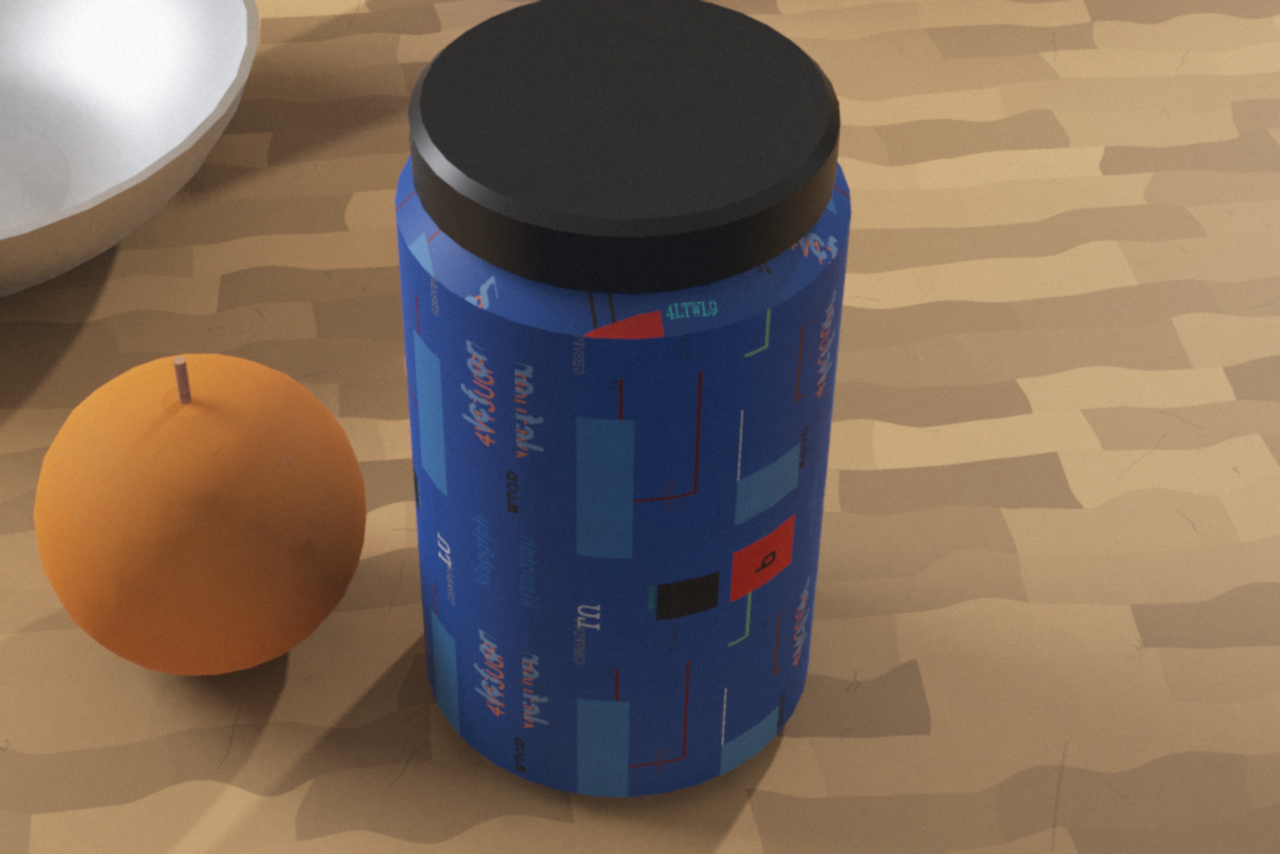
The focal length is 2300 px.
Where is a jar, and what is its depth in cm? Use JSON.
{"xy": [620, 383], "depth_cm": 37.6}
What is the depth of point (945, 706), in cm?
47.2
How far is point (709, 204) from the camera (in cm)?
36.3
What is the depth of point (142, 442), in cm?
44.0
